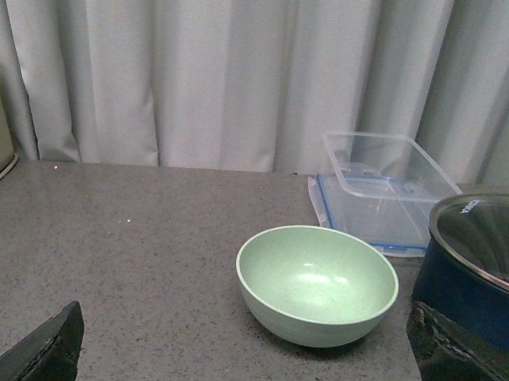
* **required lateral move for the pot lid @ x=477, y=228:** Right.
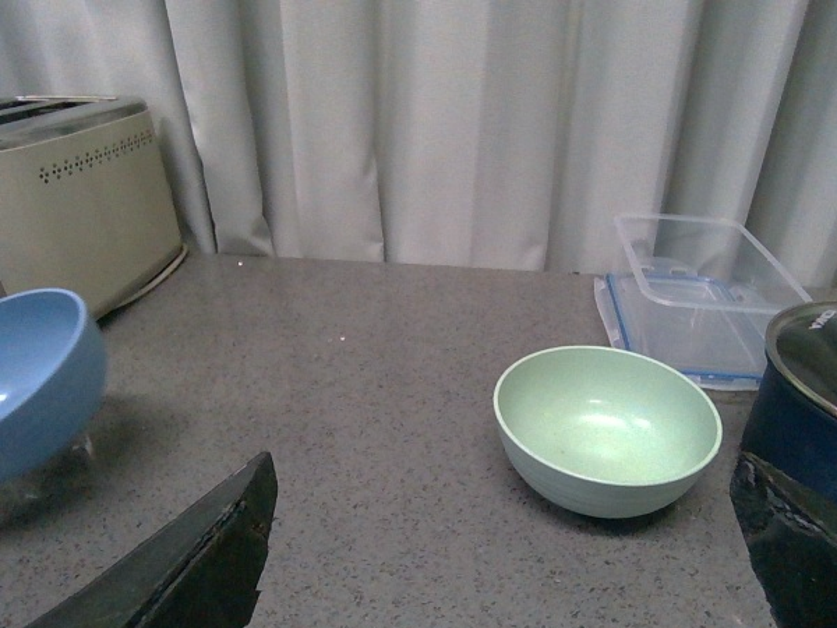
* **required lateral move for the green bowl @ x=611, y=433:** Right.
